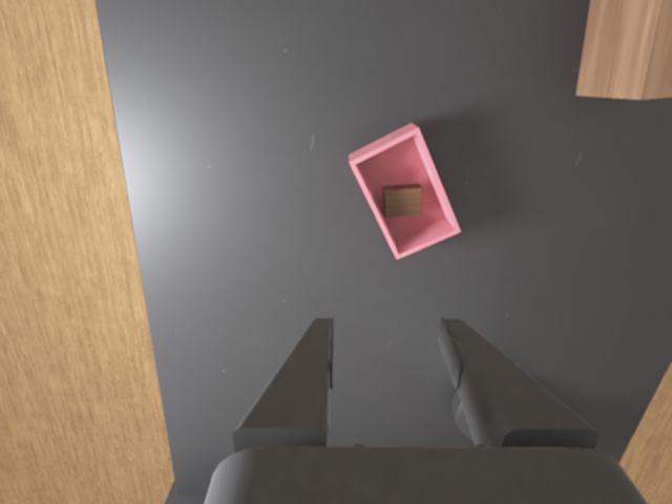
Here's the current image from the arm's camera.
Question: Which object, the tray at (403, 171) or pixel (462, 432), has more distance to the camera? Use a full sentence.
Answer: In this photo, of the tray at (403, 171) and pixel (462, 432), the more distant one is pixel (462, 432).

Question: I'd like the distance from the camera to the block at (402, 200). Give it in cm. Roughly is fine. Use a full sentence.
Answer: The depth of the block at (402, 200) is 32 cm.

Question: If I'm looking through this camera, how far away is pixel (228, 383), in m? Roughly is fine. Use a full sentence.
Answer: Seen from the camera, pixel (228, 383) lies at a depth of 0.43 m.

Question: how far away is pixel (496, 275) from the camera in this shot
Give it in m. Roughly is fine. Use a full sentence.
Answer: The camera sees pixel (496, 275) at a depth of 0.36 m.

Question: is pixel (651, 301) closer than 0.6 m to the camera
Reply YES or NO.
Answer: YES.

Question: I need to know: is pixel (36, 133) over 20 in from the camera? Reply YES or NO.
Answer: YES.

